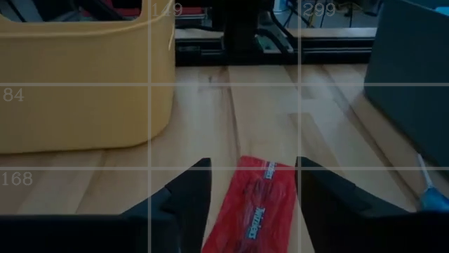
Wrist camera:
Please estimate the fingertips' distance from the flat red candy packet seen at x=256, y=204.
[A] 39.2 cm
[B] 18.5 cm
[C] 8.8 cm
[C]
